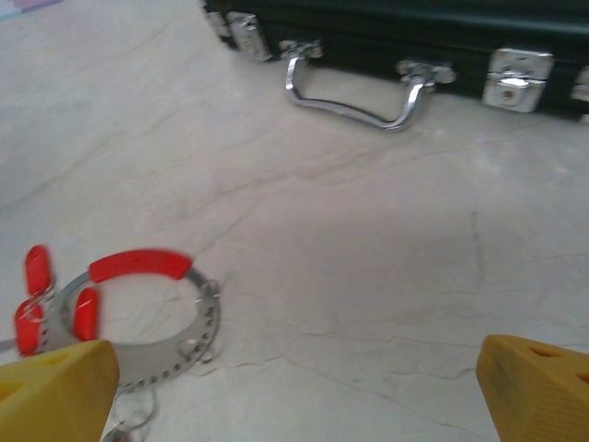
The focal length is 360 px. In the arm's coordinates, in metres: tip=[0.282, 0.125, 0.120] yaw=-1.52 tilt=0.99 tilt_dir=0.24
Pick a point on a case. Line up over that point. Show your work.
Case: pixel (396, 28)
Where the gripper would land: (355, 389)
Offset right in the picture ≈ 0.050 m
Offset up in the picture ≈ 0.189 m
Picture right, in the arm's axes = (cos(yaw), sin(yaw)) = (cos(-1.52), sin(-1.52)) = (0.051, -0.999)
Picture up, in the arm's axes = (-sin(yaw), cos(yaw)) = (0.999, 0.051)
Move = offset right × picture right + offset up × picture up = 0.050 × (0.051, -0.999) + 0.189 × (0.999, 0.051) = (0.191, -0.040) m
Target = tip + move = (0.282, 0.125) + (0.191, -0.040) = (0.473, 0.085) m
Length of the move = √(0.191² + (-0.040)²) = 0.195 m
Lined up to begin with (within 0.02 m)? 0.195 ≥ 0.02, so no
